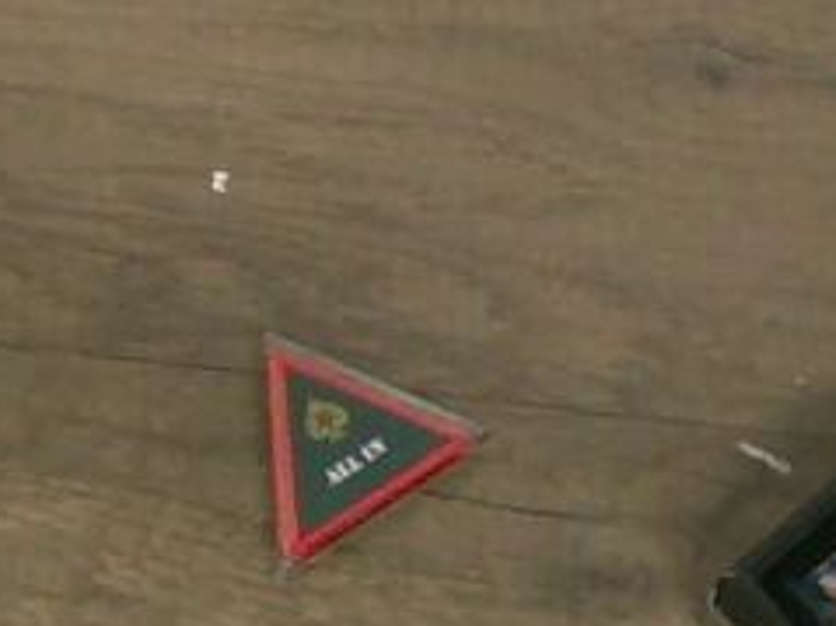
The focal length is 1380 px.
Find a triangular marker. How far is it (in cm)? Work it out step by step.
Pixel: (358, 442)
Opposite edges: (301, 561), (378, 381)
Size in the image = √((378 - 301)² + (561 - 381)²) = 196 px
True size ≈ 5.5 cm
Distance = focal length · true size / size in the image = 1380 · 5.5 / 196 = 38.7 cm
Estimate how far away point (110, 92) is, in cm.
45.8
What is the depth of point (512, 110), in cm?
46.3
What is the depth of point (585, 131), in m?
0.460
